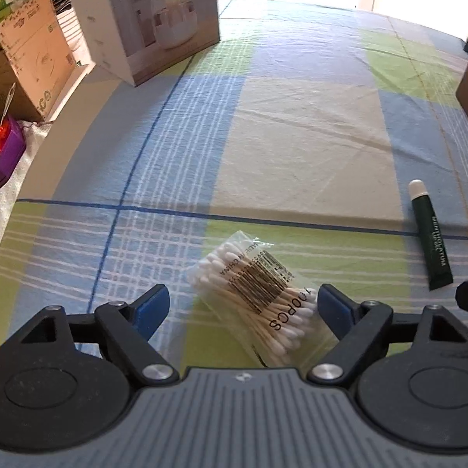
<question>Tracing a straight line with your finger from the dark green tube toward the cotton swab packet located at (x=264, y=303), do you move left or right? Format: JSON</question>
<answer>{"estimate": "left"}</answer>
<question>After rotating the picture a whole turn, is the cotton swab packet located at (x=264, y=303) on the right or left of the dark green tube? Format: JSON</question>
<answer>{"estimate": "left"}</answer>
